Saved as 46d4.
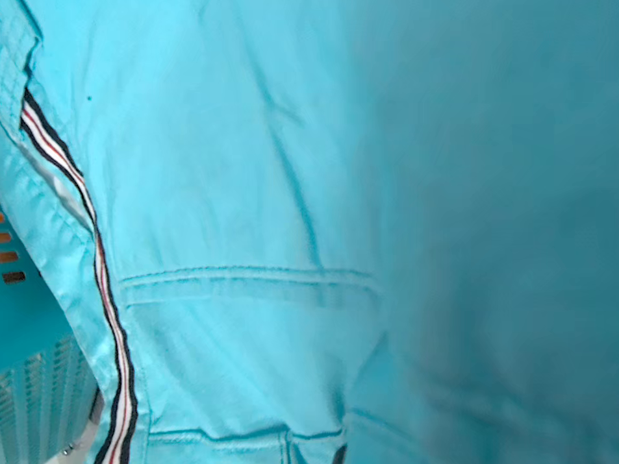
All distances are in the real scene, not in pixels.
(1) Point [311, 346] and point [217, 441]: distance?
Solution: Roughly 5.5 cm.
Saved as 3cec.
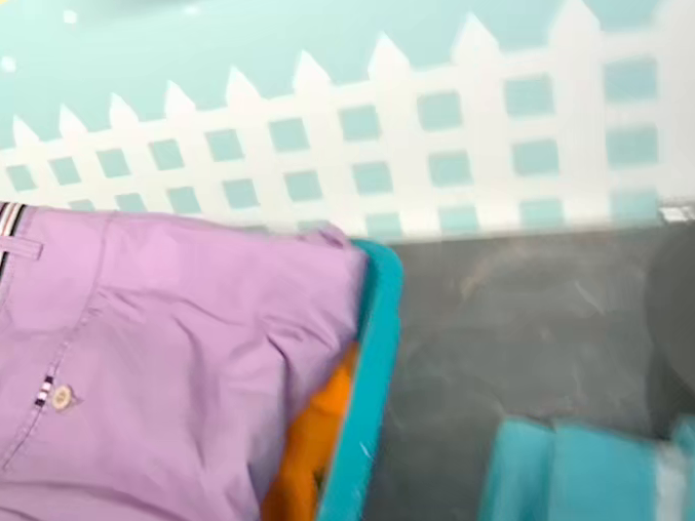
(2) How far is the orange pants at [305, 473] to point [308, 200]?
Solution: Roughly 31.8 cm.
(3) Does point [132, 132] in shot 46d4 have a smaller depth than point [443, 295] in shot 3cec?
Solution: Yes.
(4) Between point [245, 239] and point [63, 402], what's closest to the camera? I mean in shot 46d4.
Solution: Point [245, 239].
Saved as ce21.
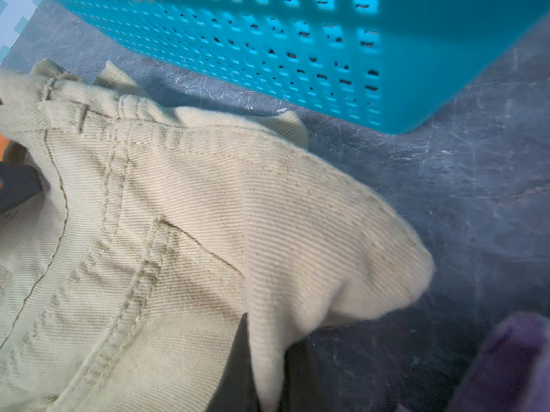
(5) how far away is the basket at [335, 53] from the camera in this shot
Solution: Roughly 8.2 cm.
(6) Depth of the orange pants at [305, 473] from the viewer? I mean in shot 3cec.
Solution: Roughly 37.2 cm.
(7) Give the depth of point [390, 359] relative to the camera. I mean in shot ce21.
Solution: Roughly 10.6 cm.
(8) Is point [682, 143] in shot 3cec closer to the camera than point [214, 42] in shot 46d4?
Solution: No.
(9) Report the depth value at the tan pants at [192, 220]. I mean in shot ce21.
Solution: Roughly 11.6 cm.
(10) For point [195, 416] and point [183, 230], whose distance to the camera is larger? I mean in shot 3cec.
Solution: Point [183, 230].
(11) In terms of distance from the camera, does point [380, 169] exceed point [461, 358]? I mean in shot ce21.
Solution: Yes.
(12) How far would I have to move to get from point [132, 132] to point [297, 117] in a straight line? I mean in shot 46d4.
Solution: Roughly 6.6 cm.
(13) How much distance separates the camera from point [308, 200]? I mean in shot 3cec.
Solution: Roughly 65.0 cm.
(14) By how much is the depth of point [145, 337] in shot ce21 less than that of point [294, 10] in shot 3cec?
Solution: 43.4 cm.
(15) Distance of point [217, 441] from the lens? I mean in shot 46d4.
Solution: Roughly 13.8 cm.
